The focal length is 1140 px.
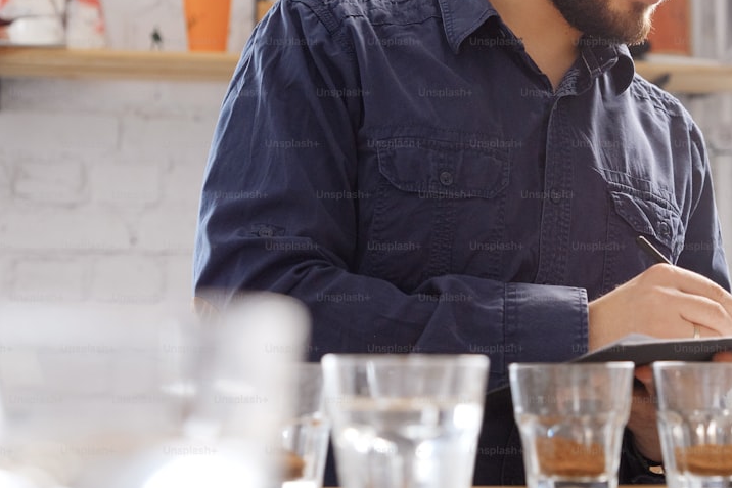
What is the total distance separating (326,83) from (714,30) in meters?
1.99

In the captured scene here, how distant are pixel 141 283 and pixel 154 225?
0.15m

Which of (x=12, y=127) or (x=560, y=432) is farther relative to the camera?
(x=12, y=127)

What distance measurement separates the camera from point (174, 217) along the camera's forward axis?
2.90 meters

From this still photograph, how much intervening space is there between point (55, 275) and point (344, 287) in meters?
1.81

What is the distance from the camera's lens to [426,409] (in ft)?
2.05

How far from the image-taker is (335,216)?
4.36 ft

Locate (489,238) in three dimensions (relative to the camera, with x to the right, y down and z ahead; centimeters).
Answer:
(15, -1, 138)

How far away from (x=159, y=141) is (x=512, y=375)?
2215mm

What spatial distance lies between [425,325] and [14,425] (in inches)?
34.6

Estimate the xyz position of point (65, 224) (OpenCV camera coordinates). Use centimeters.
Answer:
(-74, -5, 285)

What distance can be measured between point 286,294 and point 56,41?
5.38ft

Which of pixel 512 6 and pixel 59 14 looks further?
pixel 59 14

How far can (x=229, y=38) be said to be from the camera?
2.94m

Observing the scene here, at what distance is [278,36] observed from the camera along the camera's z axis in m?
1.41

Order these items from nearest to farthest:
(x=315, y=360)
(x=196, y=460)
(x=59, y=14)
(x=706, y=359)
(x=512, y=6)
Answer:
(x=196, y=460) → (x=706, y=359) → (x=315, y=360) → (x=512, y=6) → (x=59, y=14)

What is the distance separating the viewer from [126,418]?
33cm

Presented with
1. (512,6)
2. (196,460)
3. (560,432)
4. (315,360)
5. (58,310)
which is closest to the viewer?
(58,310)

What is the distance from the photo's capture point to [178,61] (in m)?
2.69

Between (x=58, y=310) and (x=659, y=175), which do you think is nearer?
(x=58, y=310)

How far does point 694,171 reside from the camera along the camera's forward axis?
1.68 meters

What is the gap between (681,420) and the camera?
816 millimetres

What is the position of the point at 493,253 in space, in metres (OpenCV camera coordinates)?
(0.15, 0.01, 1.38)
